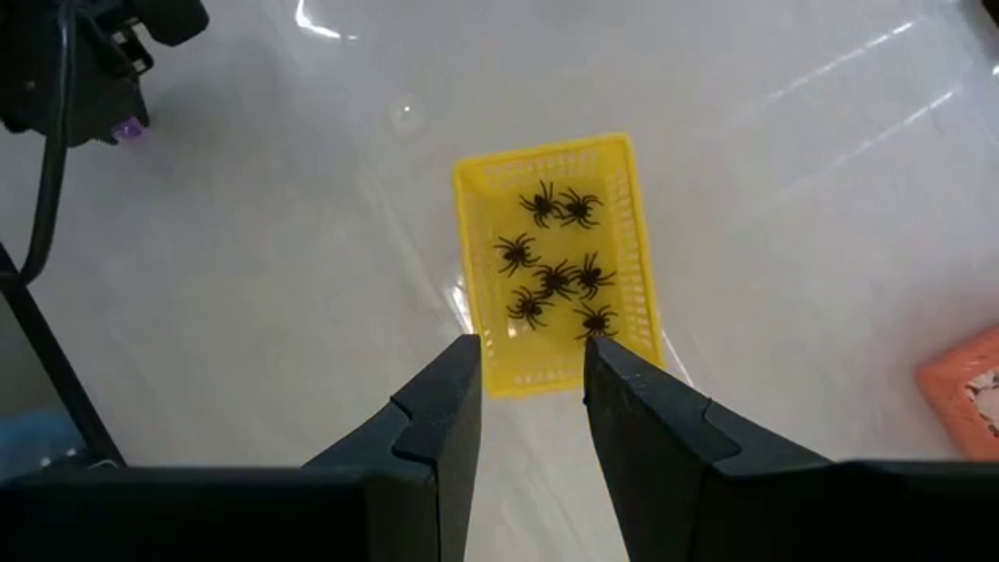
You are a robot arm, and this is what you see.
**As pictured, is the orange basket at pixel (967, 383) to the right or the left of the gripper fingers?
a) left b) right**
b)

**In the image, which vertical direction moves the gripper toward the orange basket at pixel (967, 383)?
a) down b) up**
a)

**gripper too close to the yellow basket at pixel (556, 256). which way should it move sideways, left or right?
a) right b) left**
b)

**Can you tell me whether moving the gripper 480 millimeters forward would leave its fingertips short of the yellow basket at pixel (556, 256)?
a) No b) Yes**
a)

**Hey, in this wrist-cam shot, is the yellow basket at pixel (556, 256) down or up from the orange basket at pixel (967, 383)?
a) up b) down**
a)

